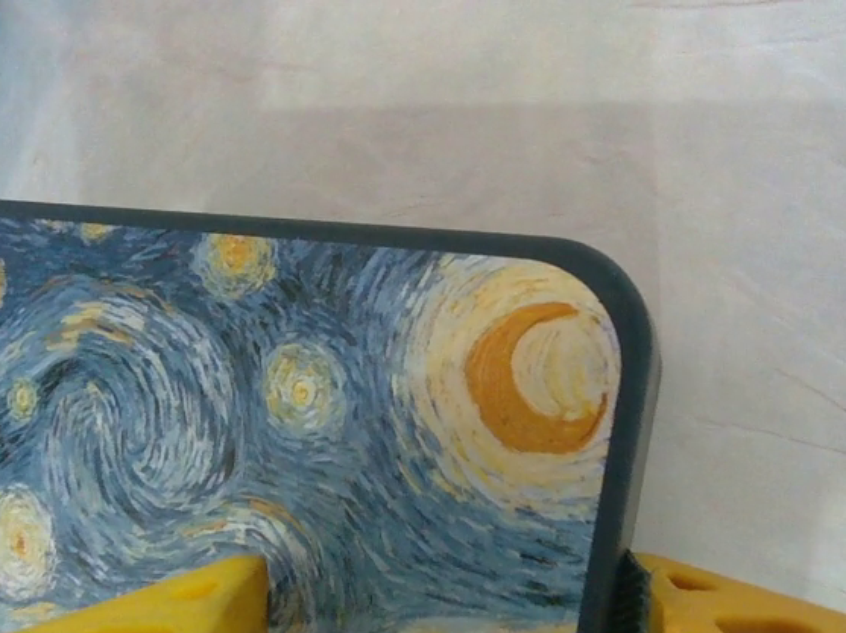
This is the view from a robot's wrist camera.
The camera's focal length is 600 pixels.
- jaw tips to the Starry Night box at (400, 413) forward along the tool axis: 1 centimetre
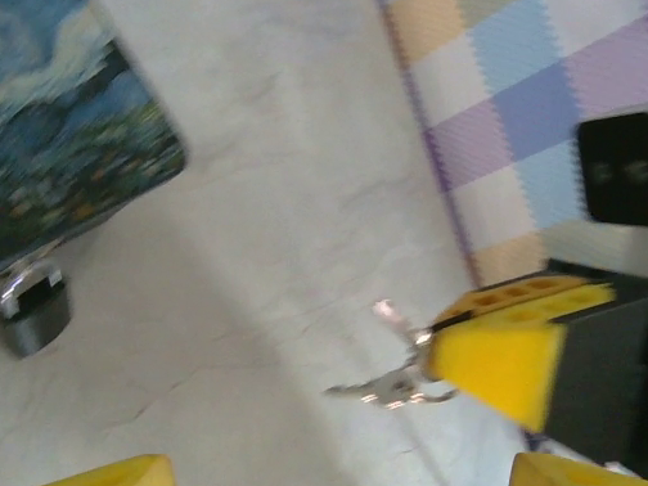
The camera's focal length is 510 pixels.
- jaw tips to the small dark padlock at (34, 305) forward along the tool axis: 12 centimetres
